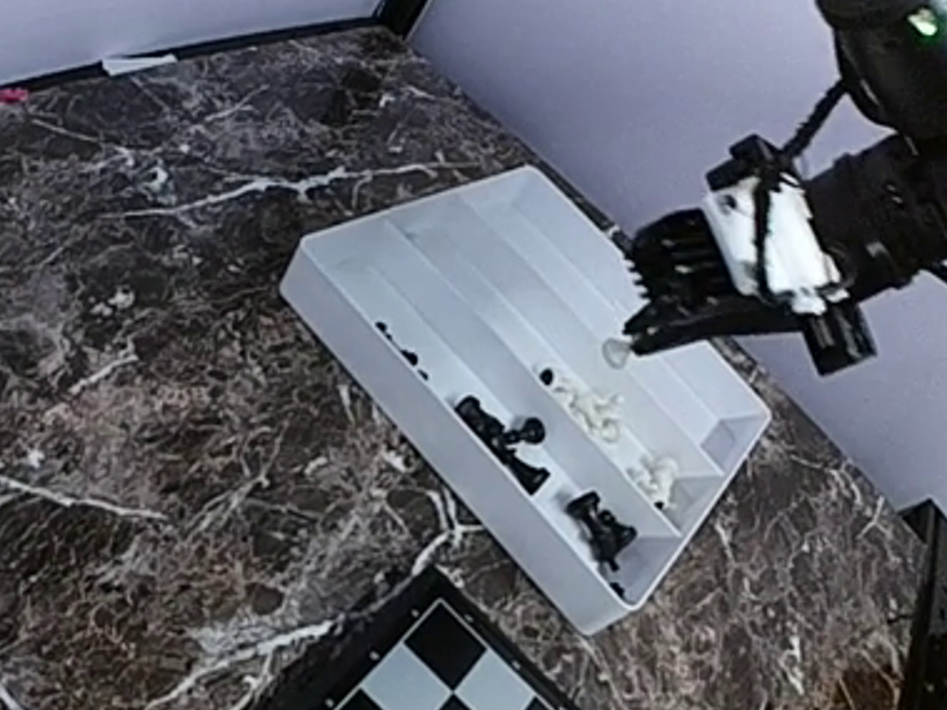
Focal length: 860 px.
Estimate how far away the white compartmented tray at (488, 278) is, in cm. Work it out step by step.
True size ≈ 26.9 cm
Edge pixels: (391, 211), (690, 537)
Apparent size = √((690 − 391)² + (537 − 211)²) = 442 px
Distance from the camera = focal length × true size ÷ apparent size = 860 × 26.9 ÷ 442 = 52.3 cm
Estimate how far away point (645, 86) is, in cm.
73.1
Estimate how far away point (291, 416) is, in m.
0.433
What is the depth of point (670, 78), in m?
0.714
